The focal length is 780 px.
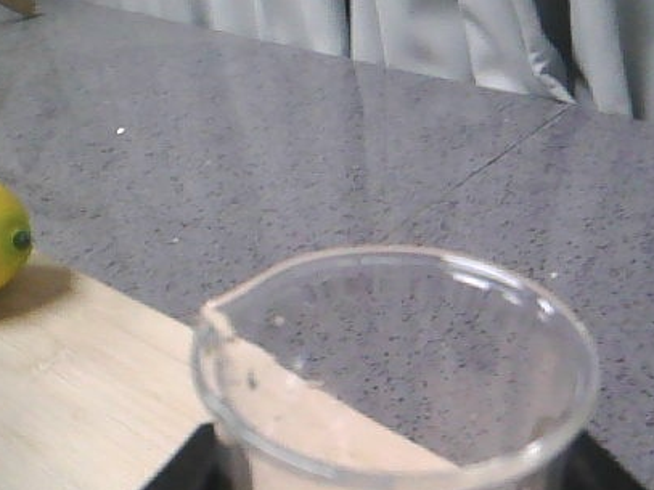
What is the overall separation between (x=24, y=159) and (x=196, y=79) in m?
0.162

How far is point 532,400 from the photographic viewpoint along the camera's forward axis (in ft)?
0.358

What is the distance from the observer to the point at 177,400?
0.963ft

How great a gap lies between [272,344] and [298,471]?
0.117 ft

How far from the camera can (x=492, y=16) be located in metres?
0.540

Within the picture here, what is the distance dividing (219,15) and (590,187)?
0.451m

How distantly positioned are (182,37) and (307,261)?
675 mm

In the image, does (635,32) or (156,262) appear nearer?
(156,262)

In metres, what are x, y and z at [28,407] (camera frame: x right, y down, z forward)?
(-0.108, 0.059, 0.299)

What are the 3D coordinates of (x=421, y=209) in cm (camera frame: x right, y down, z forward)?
(5.2, -2.0, 43.1)

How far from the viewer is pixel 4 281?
0.349m

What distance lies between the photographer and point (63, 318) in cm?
34.3

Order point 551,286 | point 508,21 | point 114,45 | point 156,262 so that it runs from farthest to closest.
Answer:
point 114,45 → point 508,21 → point 156,262 → point 551,286

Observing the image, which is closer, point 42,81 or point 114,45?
point 42,81

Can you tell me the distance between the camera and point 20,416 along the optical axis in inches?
11.61

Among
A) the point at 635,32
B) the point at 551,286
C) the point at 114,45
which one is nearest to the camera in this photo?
the point at 551,286

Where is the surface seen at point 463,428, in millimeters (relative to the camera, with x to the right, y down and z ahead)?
(22, 29, 124)

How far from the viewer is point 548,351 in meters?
0.103

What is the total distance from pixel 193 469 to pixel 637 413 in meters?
0.232

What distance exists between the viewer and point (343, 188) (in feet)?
1.516

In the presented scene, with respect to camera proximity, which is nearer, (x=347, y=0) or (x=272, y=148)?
(x=272, y=148)

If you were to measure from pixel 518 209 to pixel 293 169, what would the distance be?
14.5 cm

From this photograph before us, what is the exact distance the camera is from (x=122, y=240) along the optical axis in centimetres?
43.5
